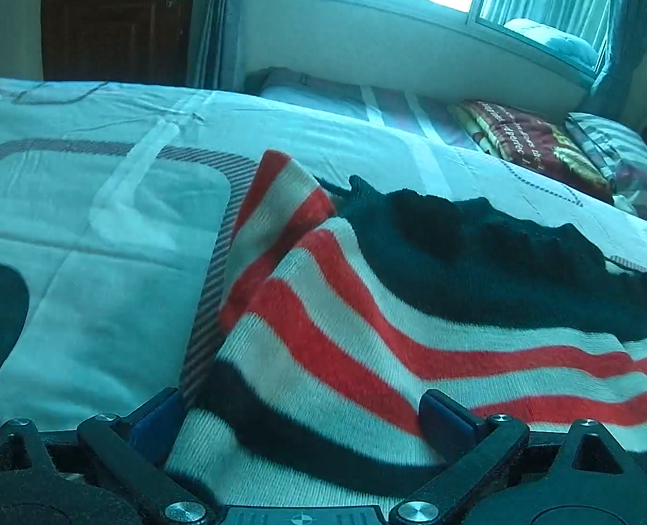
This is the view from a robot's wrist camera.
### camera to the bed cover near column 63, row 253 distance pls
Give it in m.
0.174

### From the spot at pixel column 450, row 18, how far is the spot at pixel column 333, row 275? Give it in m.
1.818

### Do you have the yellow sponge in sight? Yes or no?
No

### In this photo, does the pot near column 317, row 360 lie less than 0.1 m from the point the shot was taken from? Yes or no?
Pot not found

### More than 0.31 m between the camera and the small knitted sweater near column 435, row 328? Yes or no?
No

